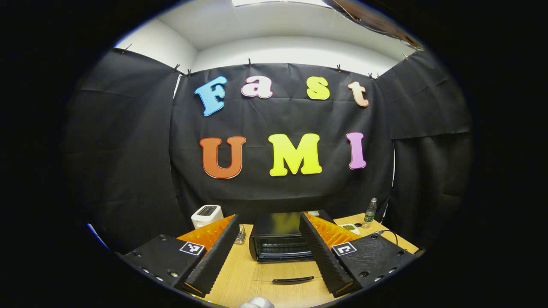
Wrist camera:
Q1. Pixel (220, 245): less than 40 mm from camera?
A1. no

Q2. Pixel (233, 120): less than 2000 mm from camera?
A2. yes

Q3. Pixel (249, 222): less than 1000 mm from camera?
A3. yes

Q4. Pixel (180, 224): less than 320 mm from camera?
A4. no

